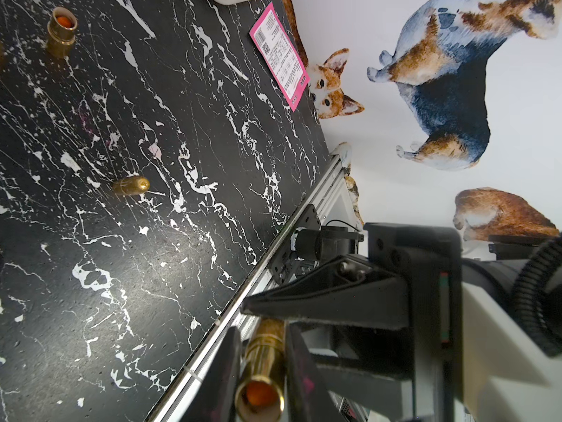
Point to an uncapped gold lipstick, then give the depth in millimetres. If something is missing from the image, reply not visible.
=> (62, 30), 188 mm
